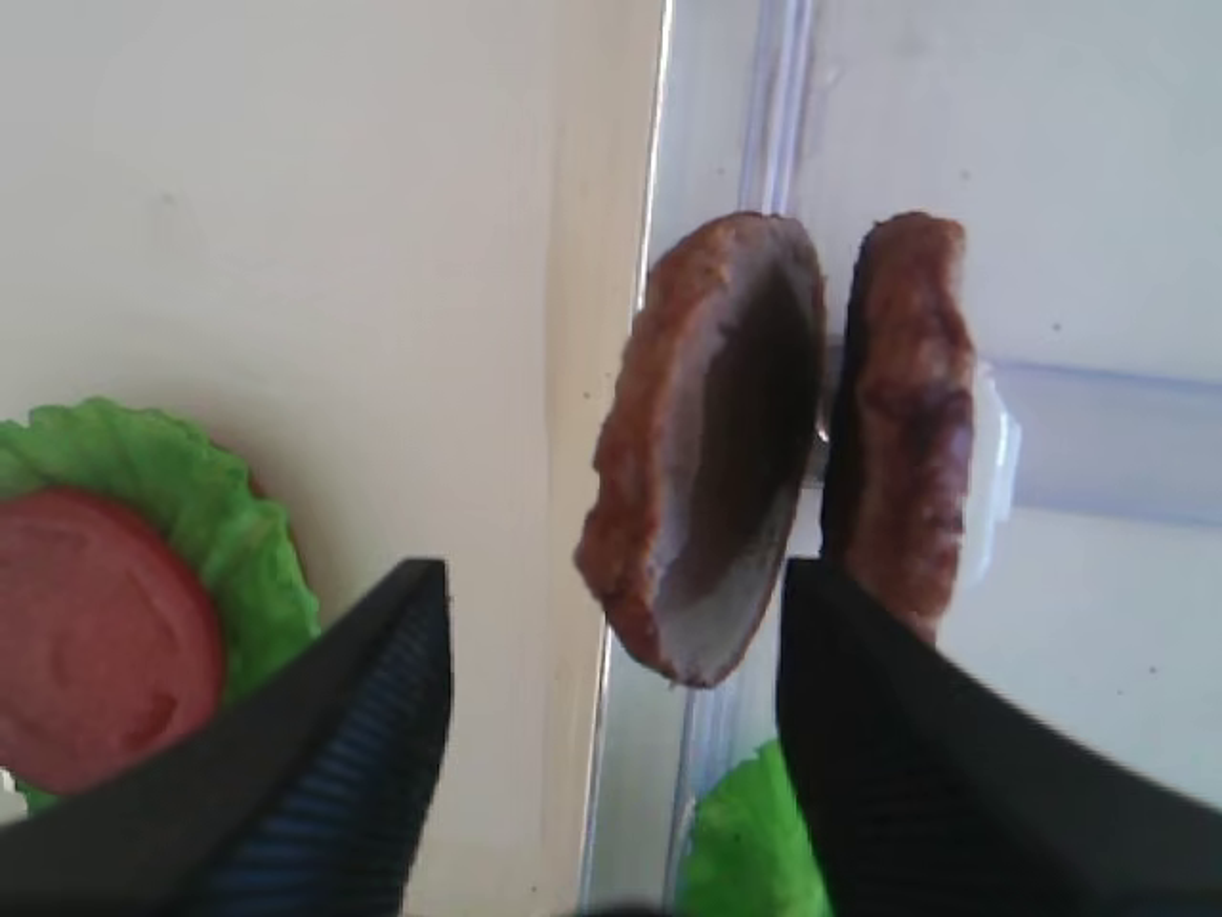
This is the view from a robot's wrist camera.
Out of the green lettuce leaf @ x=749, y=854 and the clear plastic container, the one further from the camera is the green lettuce leaf.
